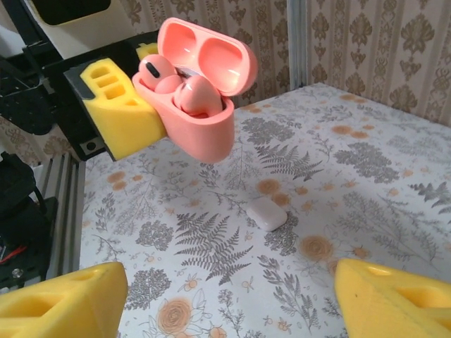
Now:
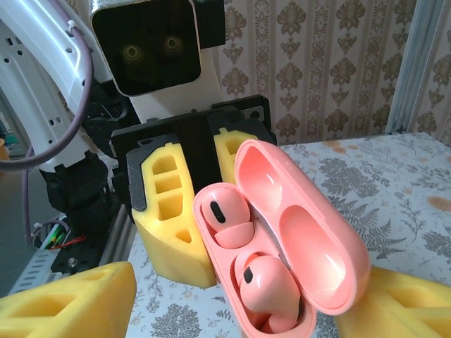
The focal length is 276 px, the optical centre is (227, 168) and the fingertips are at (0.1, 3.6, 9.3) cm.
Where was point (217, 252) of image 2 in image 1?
[159, 97]
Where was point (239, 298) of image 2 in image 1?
[180, 110]
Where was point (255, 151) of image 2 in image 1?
[174, 26]
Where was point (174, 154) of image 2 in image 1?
[106, 64]
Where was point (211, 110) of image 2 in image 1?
[127, 38]
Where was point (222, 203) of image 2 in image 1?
[154, 62]
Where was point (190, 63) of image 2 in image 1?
out of view
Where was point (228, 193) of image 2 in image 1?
[158, 57]
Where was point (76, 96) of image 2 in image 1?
out of view
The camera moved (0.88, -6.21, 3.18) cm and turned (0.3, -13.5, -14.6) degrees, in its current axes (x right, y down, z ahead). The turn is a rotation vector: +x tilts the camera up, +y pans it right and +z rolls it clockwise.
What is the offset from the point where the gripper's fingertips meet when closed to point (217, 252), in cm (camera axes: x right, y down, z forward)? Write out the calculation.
Same point in image 1: (159, 97)
Lens distortion: small
Without the rotation = (159, 97) rotated by (-0.3, 13.5, 14.6) degrees = (244, 94)
Disparity in y = 94 - 252 = -158 px
Pixels from centre = 94 - 168 = -74 px
Depth = (focal length · move down - pixels from centre · move ahead) / disparity = (276 · (-6.21) - (-74) · 3.18) / (-158) = (-1713.96 - (-235.32)) / (-158) = -1478.64 / (-158) = 9.4 cm
Right of the camera = (x - centre x) · depth / focal length = (217 - 227) · 9.4 / 276 = -0.3 cm
Down from the camera = (y - centre y) · depth / focal length = (252 - 168) · 9.4 / 276 = 2.9 cm
From the fingertips = (right, down, depth) - fingertips = (-0.3, 2.9, 9.4) - (0.1, 3.6, 9.3) = (-0.4, -0.7, 0.1) cm
Between the fingers? yes
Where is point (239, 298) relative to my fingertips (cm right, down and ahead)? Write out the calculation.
Same point in image 1: (180, 110)
Lens distortion: small
Without the rotation = (180, 110) rotated by (-0.3, 13.5, 14.6) degrees = (261, 110)
Disparity in y = 110 - 298 = -188 px
Pixels from centre = 110 - 168 = -58 px
Depth = (focal length · move down - pixels from centre · move ahead) / disparity = (276 · (-6.21) - (-58) · 3.18) / (-188) = (-1713.96 - (-184.44)) / (-188) = -1529.52 / (-188) = 8.1 cm
Right of the camera = (x - centre x) · depth / focal length = (239 - 227) · 8.1 / 276 = 0.4 cm
Down from the camera = (y - centre y) · depth / focal length = (298 - 168) · 8.1 / 276 = 3.8 cm
From the fingertips = (right, down, depth) - fingertips = (0.4, 3.8, 8.1) - (0.1, 3.6, 9.3) = (0.3, 0.2, -1.2) cm
Between the fingers? yes
